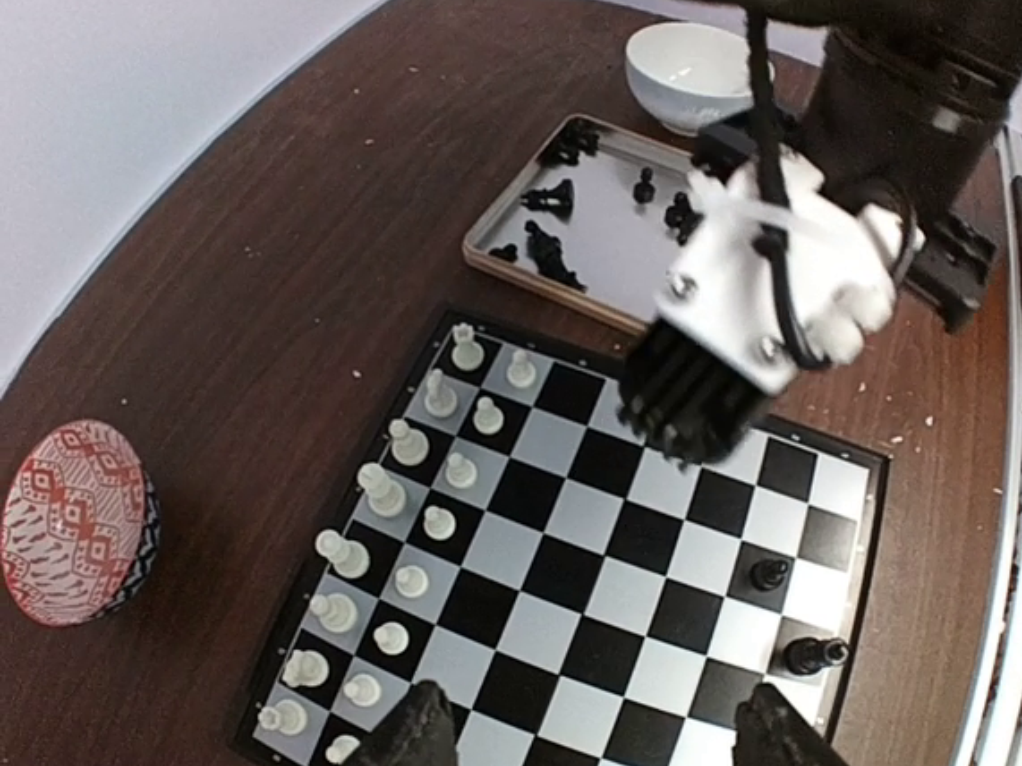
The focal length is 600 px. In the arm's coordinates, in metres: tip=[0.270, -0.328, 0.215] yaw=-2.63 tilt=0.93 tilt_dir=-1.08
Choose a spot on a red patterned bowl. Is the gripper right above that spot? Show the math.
Red patterned bowl: pixel (81, 510)
Going straight down, the gripper lands at: (580, 710)
Gap right in the picture ≈ -0.311 m
Gap up in the picture ≈ 0.075 m
Picture right, in the arm's axes = (cos(yaw), sin(yaw)) = (cos(-2.63), sin(-2.63)) = (-0.872, -0.490)
Picture up, in the arm's axes = (-sin(yaw), cos(yaw)) = (0.490, -0.872)
Move = gap right * picture right + gap up * picture up = -0.311 * (-0.872, -0.490) + 0.075 * (0.490, -0.872) = (0.308, 0.087) m
Goal = tip + move = (0.270, -0.328) + (0.308, 0.087) = (0.578, -0.241) m
Length of the move = sqrt(0.308^2 + 0.087^2) = 0.320 m
Lined up (within 0.02 m)? 0.320 >= 0.02, so no
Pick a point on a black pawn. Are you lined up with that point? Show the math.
Black pawn: pixel (809, 654)
Going straight down, the gripper lands at: (580, 710)
Gap right in the picture ≈ 0.109 m
Gap up in the picture ≈ 0.023 m
Picture right, in the arm's axes = (cos(yaw), sin(yaw)) = (cos(-2.63), sin(-2.63)) = (-0.872, -0.490)
Picture up, in the arm's axes = (-sin(yaw), cos(yaw)) = (0.490, -0.872)
Move = gap right * picture right + gap up * picture up = 0.109 * (-0.872, -0.490) + 0.023 * (0.490, -0.872) = (-0.084, -0.073) m
Goal = tip + move = (0.270, -0.328) + (-0.084, -0.073) = (0.186, -0.401) m
Length of the move = sqrt((-0.084)^2 + (-0.073)^2) = 0.111 m
Lined up (within 0.02 m)? 0.111 >= 0.02, so no
